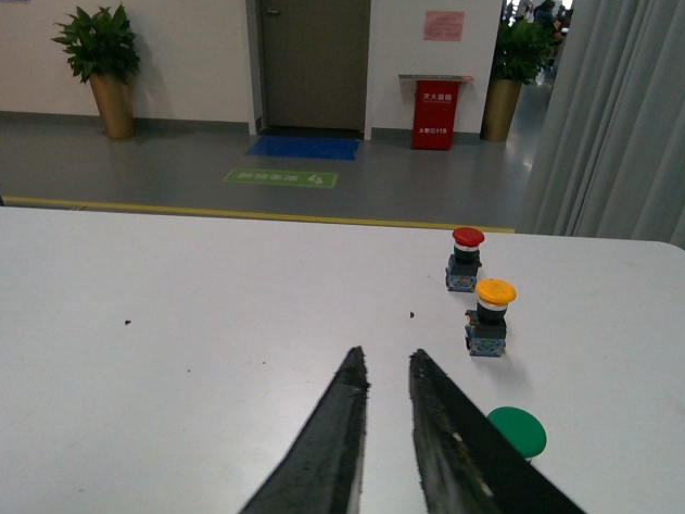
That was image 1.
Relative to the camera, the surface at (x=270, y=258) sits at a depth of 59.6 centimeters.
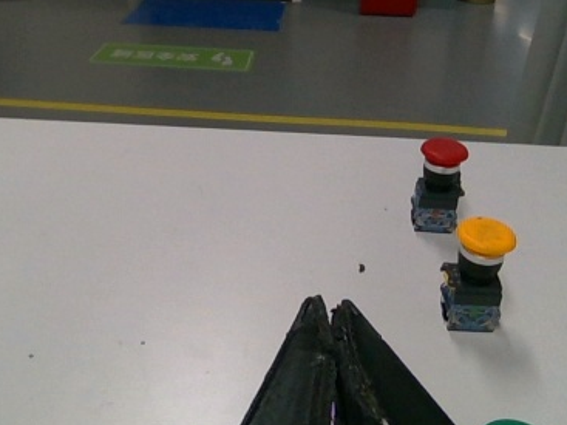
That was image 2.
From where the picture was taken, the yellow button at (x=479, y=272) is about 39.9 centimeters away.
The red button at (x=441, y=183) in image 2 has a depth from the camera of 49.7 centimeters.
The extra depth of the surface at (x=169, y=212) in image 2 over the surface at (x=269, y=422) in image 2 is 46.5 centimeters.
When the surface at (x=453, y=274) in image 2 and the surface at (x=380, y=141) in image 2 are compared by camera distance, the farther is the surface at (x=380, y=141) in image 2.
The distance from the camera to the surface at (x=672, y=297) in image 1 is 53.4 centimeters.
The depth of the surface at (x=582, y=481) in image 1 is 32.3 centimeters.
